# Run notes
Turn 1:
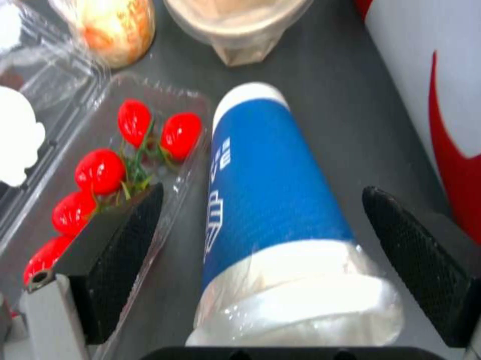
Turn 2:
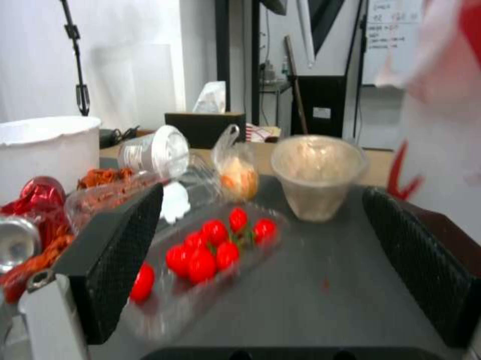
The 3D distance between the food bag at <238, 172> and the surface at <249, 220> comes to 93mm.
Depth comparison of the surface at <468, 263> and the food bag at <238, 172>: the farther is the food bag at <238, 172>.
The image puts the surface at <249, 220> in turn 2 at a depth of 340mm.
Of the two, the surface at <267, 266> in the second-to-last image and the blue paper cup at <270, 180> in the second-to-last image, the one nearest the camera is the surface at <267, 266> in the second-to-last image.
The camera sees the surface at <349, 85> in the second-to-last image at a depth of 218mm.
